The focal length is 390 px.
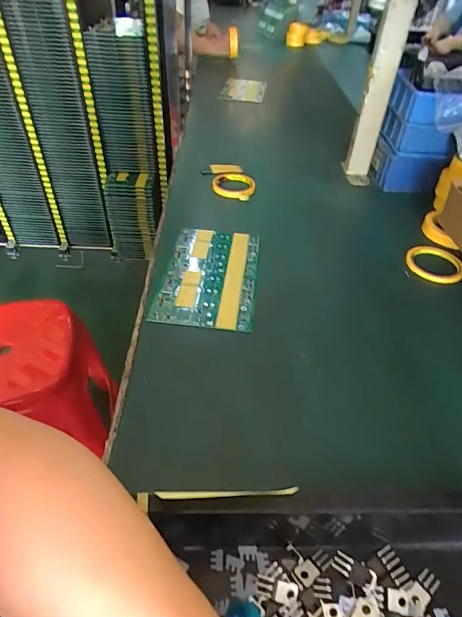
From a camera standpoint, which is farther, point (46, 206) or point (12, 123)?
point (46, 206)

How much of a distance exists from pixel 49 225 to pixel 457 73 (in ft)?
4.169

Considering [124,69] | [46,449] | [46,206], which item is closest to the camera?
[46,449]

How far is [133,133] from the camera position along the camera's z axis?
1239 millimetres

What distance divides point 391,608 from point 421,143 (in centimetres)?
84.3

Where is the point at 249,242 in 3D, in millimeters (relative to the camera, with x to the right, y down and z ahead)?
(32, -116, 690)

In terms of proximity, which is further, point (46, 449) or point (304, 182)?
point (304, 182)

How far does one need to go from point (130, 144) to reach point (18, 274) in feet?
2.895

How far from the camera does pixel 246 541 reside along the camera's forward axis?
34.2 cm

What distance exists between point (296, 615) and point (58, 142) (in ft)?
4.361

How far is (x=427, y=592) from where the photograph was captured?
0.321 meters

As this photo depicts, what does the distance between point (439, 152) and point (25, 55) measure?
109.2cm

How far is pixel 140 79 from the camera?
113.7cm

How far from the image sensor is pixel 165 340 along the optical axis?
0.518 m

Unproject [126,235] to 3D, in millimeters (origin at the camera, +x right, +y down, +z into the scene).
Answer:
(-358, -249, 1336)

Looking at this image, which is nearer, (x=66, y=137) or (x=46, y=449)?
(x=46, y=449)

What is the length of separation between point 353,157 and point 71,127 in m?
0.849

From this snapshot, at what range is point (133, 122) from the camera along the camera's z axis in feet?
4.032

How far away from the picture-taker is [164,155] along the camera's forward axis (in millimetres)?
1315

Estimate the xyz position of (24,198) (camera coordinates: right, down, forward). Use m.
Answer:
(-0.701, -0.373, 1.323)

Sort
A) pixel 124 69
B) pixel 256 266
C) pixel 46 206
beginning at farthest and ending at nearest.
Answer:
pixel 46 206, pixel 124 69, pixel 256 266

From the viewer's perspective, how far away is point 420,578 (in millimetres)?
329

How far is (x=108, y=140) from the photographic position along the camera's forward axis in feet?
4.004
